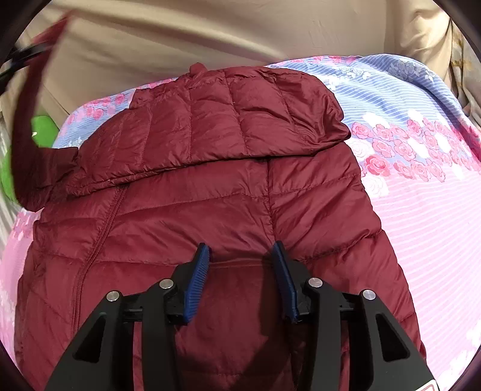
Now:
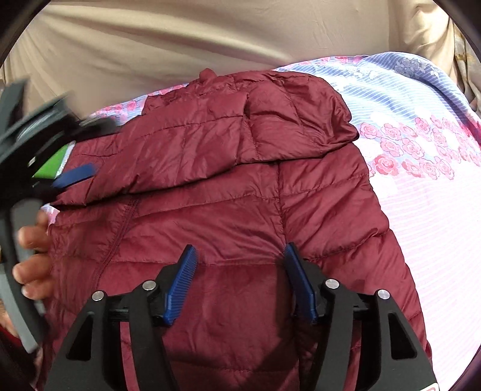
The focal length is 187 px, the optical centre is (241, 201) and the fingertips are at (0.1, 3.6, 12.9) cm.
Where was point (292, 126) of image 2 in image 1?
[282, 123]
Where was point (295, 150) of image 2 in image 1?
[286, 147]
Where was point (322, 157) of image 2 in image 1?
[313, 155]
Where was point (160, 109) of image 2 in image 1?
[149, 103]
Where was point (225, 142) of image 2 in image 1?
[214, 136]
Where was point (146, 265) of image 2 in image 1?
[132, 265]
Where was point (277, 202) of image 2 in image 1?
[266, 201]
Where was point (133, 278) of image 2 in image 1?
[118, 279]
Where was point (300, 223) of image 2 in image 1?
[291, 224]
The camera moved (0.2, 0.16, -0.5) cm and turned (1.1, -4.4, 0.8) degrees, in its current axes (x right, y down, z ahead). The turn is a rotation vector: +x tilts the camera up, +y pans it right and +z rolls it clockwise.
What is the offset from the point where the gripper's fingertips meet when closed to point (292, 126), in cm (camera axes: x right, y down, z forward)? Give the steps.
Match in image 1: (282, 123)
Lens distortion: small
Without the rotation = (282, 123) rotated by (-1.1, 4.4, -0.8) degrees = (296, 125)
Disparity in x = 296 − 292 = 4 px, too small to triangulate
Depth by eye ≈ 17.3 cm
Right of the camera ≈ 5.1 cm
Down from the camera ≈ -7.6 cm
Offset = (right, down, depth) − fingertips = (5.1, -7.6, 17.3) − (0.1, 3.6, 12.9) = (5.0, -11.2, 4.4) cm
Would closing now pinch that exact spot? no
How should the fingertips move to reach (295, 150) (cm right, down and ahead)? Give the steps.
Match in image 1: (286, 147)
Lens distortion: small
Without the rotation = (286, 147) rotated by (-1.1, 4.4, -0.8) degrees = (300, 149)
Disparity in x = 300 − 295 = 5 px, too small to triangulate
Depth by eye ≈ 15.7 cm
Right of the camera ≈ 4.8 cm
Down from the camera ≈ -4.5 cm
Offset = (right, down, depth) − fingertips = (4.8, -4.5, 15.7) − (0.1, 3.6, 12.9) = (4.7, -8.1, 2.8) cm
Would closing now pinch that exact spot? no
